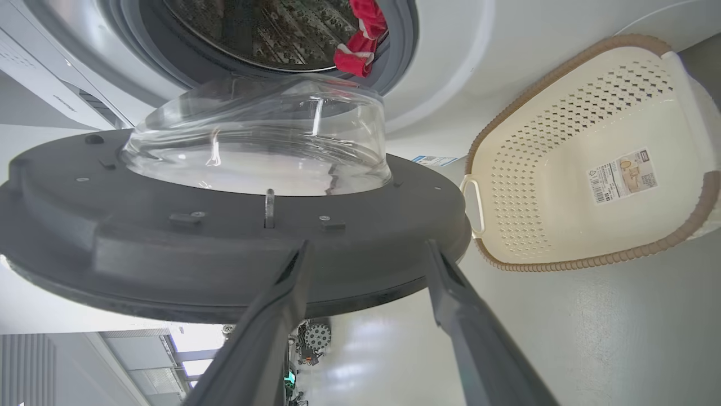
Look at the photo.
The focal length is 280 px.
Q: Between the point at (551,360) and the basket at pixel (562,263), which is further from where the shot was taken?
A: point at (551,360)
Q: Which lies at a shorter distance from the camera: the point at (519,100) or the point at (667,243)?
A: point at (667,243)
Q: Need depth of the point at (397,85) from the camera. [metres] A rough figure will do.
A: 0.40
